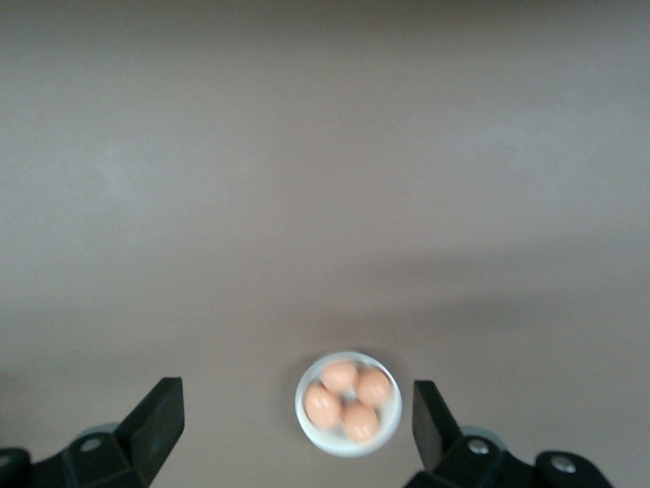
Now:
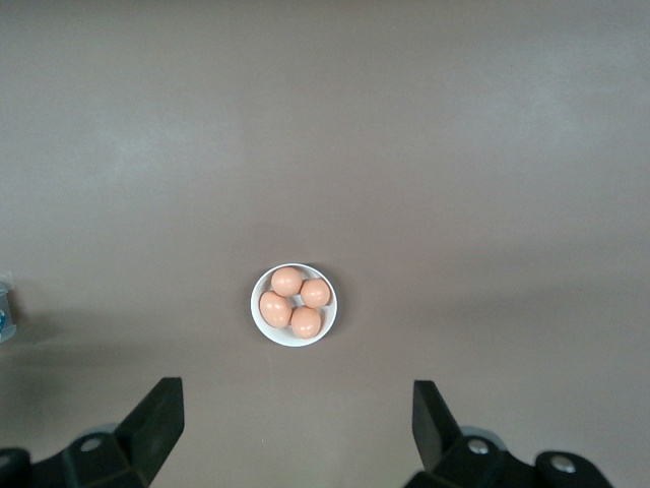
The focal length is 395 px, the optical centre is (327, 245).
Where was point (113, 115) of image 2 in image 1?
[130, 168]
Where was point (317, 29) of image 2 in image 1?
[381, 83]
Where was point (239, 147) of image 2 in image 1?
[283, 212]
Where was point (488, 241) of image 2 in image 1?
[558, 322]
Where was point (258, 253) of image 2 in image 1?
[300, 336]
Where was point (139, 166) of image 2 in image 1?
[160, 230]
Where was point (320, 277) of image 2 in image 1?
[377, 367]
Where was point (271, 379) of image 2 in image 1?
[308, 485]
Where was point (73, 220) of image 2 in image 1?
[70, 293]
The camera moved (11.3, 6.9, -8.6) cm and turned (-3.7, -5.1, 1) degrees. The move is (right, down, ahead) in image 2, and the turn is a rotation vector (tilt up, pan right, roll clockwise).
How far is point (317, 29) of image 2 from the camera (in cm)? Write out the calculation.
In image 1: (381, 83)
Lens distortion: small
Without the rotation = (381, 83) rotated by (3.7, 5.1, -1) degrees = (416, 48)
Shift in x = 416 - 317 = 99 px
Pixels from centre = 416 - 327 = 89 px
Depth = (focal length * move right - pixels from centre * move ahead) / shift = (395 * 11.3 - 89 * (-8.6)) / 99 = (4463.5 - (-765.4)) / 99 = 5228.9 / 99 = 52.8 cm
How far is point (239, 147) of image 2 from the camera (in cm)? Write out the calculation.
In image 1: (283, 212)
Lens distortion: small
Without the rotation = (283, 212) rotated by (3.7, 5.1, -1) degrees = (317, 187)
Shift in x = 317 - 239 = 78 px
Pixels from centre = 317 - 327 = -10 px
Depth = (focal length * move right - pixels from centre * move ahead) / shift = (395 * 11.3 - (-10) * (-8.6)) / 78 = (4463.5 - 86) / 78 = 4377.5 / 78 = 56.1 cm
